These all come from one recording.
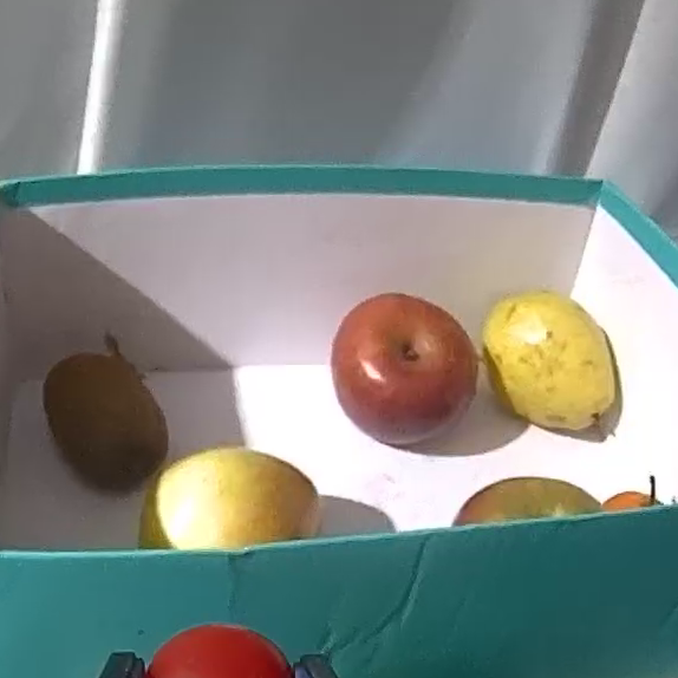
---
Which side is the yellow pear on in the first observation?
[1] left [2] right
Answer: 1
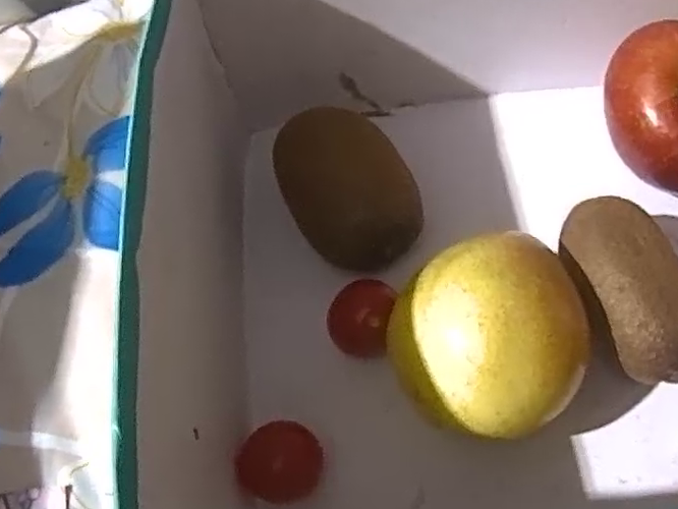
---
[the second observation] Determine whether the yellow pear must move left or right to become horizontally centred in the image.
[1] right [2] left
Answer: 2
